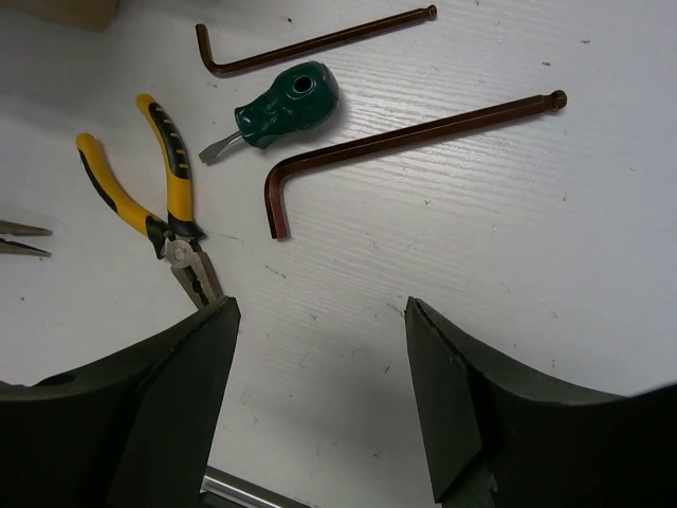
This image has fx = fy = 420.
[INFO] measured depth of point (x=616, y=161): 0.222 m.
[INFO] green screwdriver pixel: (x=287, y=106)
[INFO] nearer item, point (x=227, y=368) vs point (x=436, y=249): Point (x=227, y=368).
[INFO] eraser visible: No.
